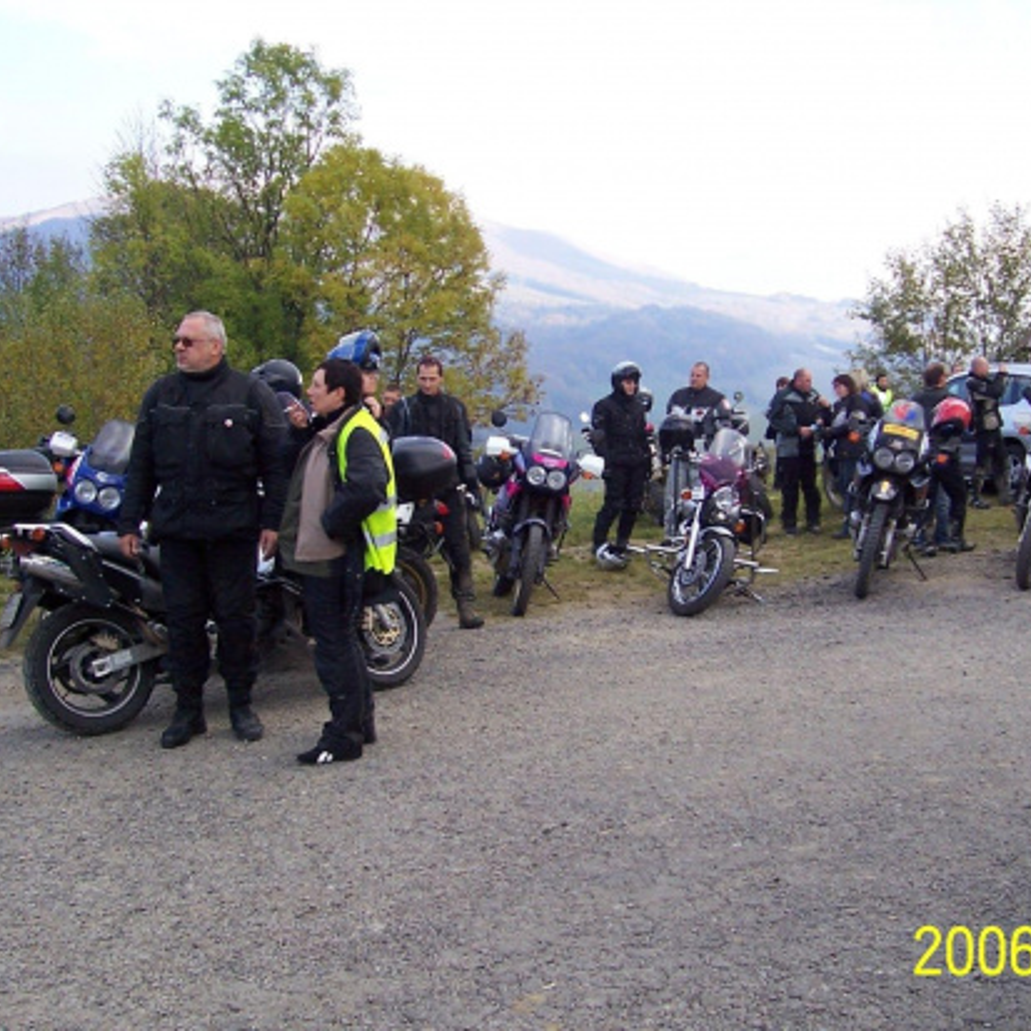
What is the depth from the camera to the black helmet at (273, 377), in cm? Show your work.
Edges: (261, 363), (301, 394)
Real size parallel to the image plane ≈ 29.7 cm
Apparent size = sqrt((301 - 261)^2 + (394 - 363)^2) = 51 px
Focal length ≈ 1200 px
Distance = focal length * real size / apparent size = 1200 * 29.7 / 51 = 698.8 cm
